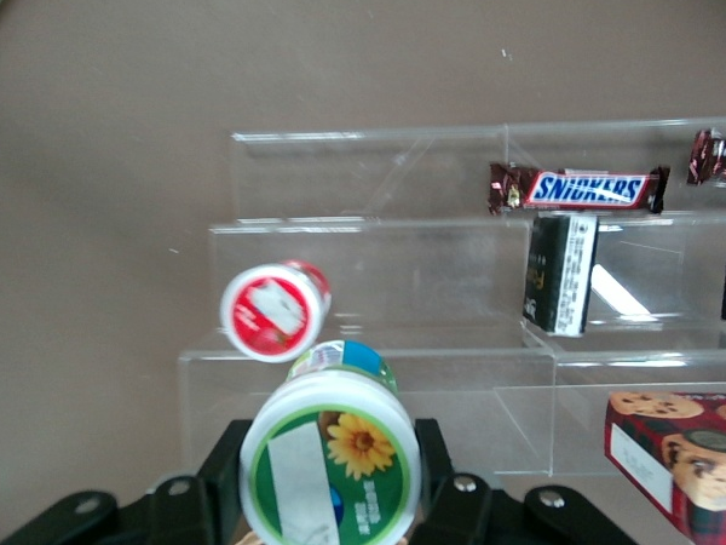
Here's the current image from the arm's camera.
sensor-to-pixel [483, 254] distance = 356 millimeters.
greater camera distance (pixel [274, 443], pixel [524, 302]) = Pixel [524, 302].
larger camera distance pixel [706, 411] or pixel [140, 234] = Pixel [140, 234].
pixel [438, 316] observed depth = 381 millimeters.
